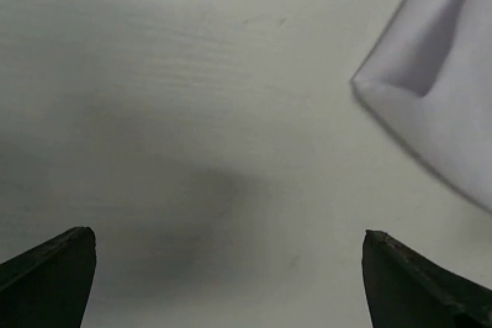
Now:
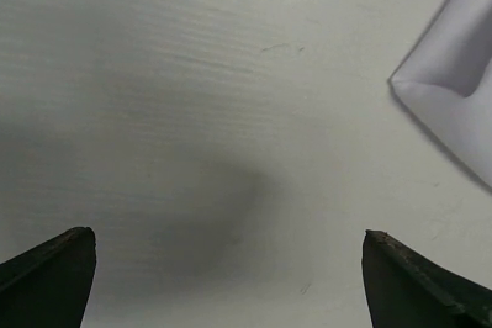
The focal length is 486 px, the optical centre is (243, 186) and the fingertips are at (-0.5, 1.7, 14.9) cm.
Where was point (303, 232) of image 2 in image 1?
[280, 230]
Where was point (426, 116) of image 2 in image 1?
[386, 114]
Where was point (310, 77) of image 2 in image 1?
[277, 80]
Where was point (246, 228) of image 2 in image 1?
[225, 228]
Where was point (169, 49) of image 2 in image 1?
[147, 66]
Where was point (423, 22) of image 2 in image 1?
[380, 26]
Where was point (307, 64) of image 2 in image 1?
[274, 70]
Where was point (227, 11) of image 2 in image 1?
[198, 24]
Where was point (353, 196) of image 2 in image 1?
[325, 194]
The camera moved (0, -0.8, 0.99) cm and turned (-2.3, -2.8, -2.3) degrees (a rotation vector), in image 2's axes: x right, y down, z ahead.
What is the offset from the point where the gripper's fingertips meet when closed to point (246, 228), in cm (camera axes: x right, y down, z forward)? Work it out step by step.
Match in image 1: (225, 228)
Lens distortion: small
Corrected for the turn = (225, 228) rotated by (2.3, 2.8, 2.3) degrees = (247, 208)
Parallax in y = 208 - 228 = -20 px
Pixels from centre = 208 - 186 = 22 px
Depth = (focal length × move down - pixels from centre × move ahead) / parallax = (486 × (-0.8) - 22 × 0.99) / (-20) = (-388.8 - 21.78) / (-20) = -410.58 / (-20) = 20.5 cm
Right of the camera = (x - centre x) × depth / focal length = (246 - 243) × 20.5 / 486 = 0.1 cm
Down from the camera = (y - centre y) × depth / focal length = (228 - 186) × 20.5 / 486 = 1.8 cm
Offset = (right, down, depth) - fingertips = (0.1, 1.8, 20.5) - (-0.5, 1.7, 14.9) = (0.6, 0.1, 5.6) cm
Between the fingers? no
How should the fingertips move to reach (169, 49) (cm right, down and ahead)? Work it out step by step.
Match in image 1: (147, 66)
Lens distortion: too large to triangulate
Depth by eye ≈ 16.9 cm
Right of the camera = (x - centre x) × depth / focal length = (169 - 243) × 16.9 / 486 = -2.6 cm
Down from the camera = (y - centre y) × depth / focal length = (49 - 186) × 16.9 / 486 = -4.8 cm
Offset = (right, down, depth) - fingertips = (-2.6, -4.8, 16.9) - (-0.5, 1.7, 14.9) = (-2.1, -6.5, 2.0) cm
Between the fingers? no
